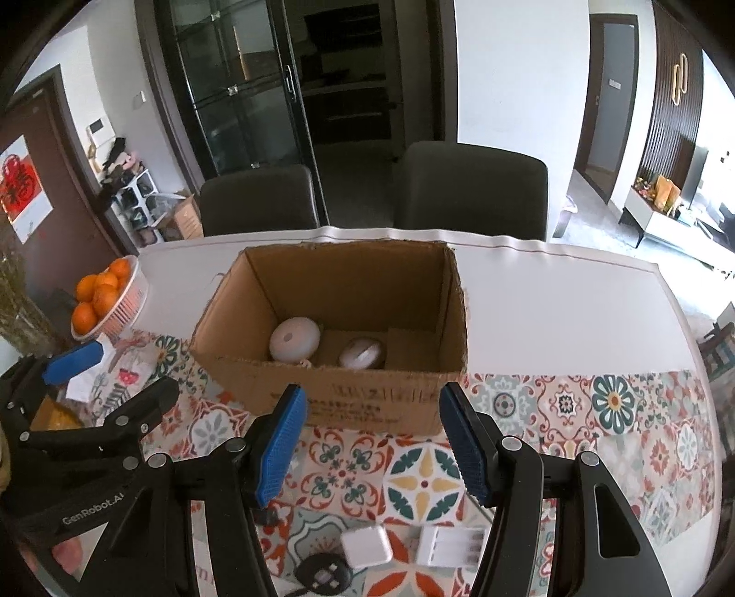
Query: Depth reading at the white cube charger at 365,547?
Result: The camera sees the white cube charger at 365,547 at a depth of 0.203m.
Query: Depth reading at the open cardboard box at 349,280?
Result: The camera sees the open cardboard box at 349,280 at a depth of 0.311m.
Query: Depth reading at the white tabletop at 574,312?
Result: The camera sees the white tabletop at 574,312 at a depth of 0.372m.
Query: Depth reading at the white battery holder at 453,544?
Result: The camera sees the white battery holder at 453,544 at a depth of 0.211m.
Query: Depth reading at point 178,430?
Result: The camera sees point 178,430 at a depth of 0.316m.
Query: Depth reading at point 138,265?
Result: The camera sees point 138,265 at a depth of 0.473m.
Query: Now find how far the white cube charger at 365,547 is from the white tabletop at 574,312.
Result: A string stretched from the white tabletop at 574,312 to the white cube charger at 365,547 would measure 0.436m.
